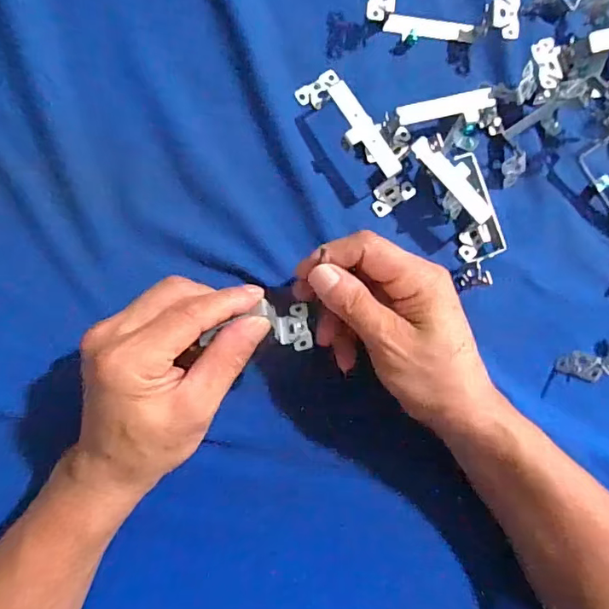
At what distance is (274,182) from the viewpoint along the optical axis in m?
0.34

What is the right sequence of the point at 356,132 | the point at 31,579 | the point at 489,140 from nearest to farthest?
1. the point at 31,579
2. the point at 356,132
3. the point at 489,140

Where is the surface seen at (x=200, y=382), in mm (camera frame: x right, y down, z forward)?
(-55, 41, 262)

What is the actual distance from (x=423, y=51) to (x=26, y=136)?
279 mm

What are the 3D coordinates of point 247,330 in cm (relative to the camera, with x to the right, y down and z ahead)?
(-3.1, 1.4, 27.1)

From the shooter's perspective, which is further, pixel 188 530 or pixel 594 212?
pixel 594 212

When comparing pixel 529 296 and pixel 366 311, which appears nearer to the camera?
pixel 366 311

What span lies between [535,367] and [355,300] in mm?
168

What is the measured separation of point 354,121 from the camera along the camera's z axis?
0.32m

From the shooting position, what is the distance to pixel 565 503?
0.965ft

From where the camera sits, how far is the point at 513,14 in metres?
0.34

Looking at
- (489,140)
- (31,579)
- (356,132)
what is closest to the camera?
(31,579)

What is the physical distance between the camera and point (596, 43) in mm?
347

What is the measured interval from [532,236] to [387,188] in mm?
114

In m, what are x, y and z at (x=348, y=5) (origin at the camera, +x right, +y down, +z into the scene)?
(0.031, -0.212, 0.352)

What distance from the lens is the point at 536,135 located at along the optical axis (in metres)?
0.36

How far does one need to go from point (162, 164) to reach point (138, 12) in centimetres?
10.1

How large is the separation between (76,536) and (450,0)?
1.385 ft

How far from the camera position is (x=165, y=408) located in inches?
9.93

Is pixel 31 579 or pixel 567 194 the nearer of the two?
pixel 31 579

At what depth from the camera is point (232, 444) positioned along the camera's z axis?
1.121 ft

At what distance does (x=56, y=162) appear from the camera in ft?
1.05

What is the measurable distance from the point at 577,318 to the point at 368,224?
17.5 centimetres
